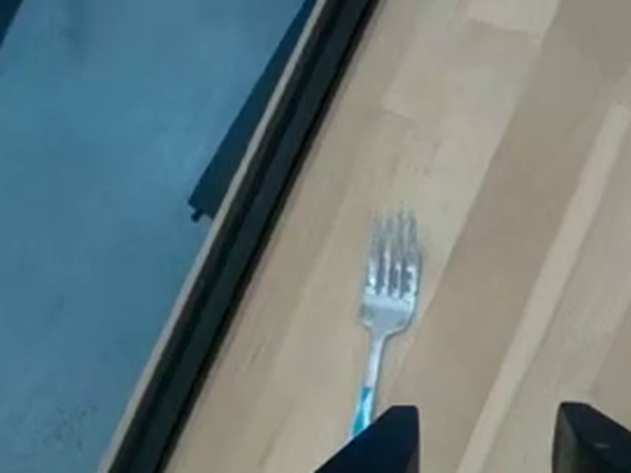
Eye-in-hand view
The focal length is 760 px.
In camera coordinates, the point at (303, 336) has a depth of 15.7in.
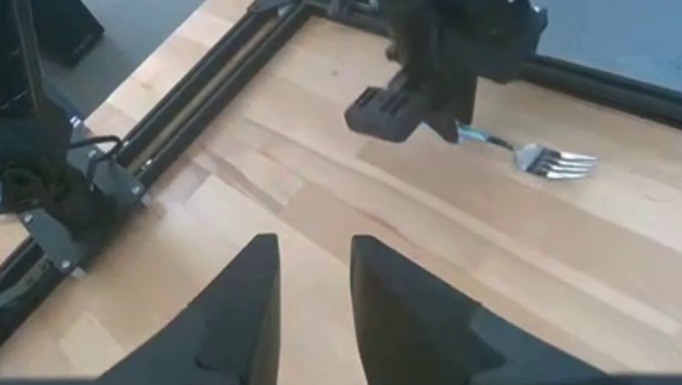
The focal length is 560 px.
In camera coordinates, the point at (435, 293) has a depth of 3.3in.
